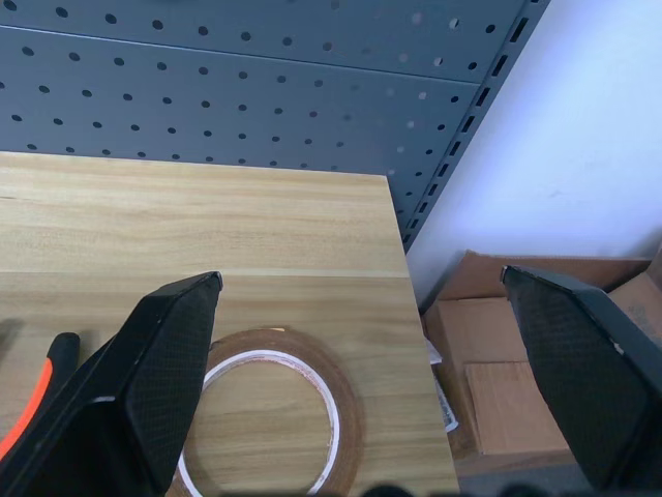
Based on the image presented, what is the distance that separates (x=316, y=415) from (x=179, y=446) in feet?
0.529

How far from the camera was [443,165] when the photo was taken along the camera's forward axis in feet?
1.155

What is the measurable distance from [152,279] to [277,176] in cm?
12.6

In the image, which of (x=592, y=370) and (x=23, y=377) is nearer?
(x=592, y=370)

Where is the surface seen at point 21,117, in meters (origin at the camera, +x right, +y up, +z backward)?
(-0.211, 0.091, -0.276)

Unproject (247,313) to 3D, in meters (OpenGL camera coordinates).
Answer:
(-0.049, -0.040, -0.254)

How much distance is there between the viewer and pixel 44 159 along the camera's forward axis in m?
0.300

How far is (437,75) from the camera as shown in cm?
27.0

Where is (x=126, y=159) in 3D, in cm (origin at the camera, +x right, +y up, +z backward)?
(-15.5, 6.9, -31.3)

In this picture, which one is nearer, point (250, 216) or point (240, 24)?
point (240, 24)

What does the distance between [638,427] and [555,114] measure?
35.5 centimetres

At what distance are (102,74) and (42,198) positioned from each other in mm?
98

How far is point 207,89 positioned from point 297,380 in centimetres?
19.5

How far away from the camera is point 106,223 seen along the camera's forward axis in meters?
0.278

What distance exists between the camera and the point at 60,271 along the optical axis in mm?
251

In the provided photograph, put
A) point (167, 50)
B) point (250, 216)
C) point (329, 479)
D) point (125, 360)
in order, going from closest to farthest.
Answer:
point (125, 360), point (329, 479), point (167, 50), point (250, 216)

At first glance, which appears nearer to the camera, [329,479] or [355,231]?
[329,479]

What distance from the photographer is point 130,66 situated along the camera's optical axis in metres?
0.251

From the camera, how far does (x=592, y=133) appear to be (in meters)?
0.381

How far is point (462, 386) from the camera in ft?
2.058

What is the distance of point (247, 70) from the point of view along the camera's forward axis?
25.7cm

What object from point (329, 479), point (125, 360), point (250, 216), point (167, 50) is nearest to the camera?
point (125, 360)
